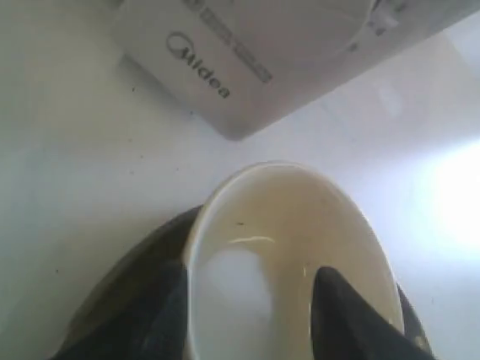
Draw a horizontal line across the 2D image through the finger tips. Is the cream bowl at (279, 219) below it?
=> no
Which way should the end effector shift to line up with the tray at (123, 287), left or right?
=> left
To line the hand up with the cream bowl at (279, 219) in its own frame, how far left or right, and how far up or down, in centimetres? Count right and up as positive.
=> +1.6, -2.4
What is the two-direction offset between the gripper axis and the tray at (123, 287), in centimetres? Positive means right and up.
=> -5.3, -2.9
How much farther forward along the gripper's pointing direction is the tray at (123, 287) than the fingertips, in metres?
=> 0.047
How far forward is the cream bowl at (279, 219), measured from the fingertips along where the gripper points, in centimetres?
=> 10.1
